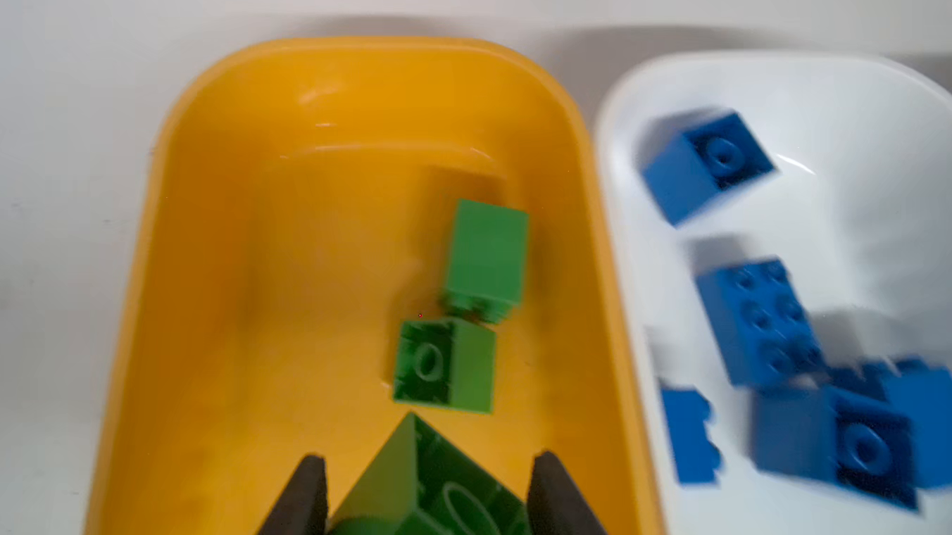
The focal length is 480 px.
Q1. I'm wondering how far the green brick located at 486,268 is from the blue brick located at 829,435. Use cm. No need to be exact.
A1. 13 centimetres

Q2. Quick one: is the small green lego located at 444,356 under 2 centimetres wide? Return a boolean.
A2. False

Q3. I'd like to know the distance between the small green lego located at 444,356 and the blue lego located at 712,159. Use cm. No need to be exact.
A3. 14 centimetres

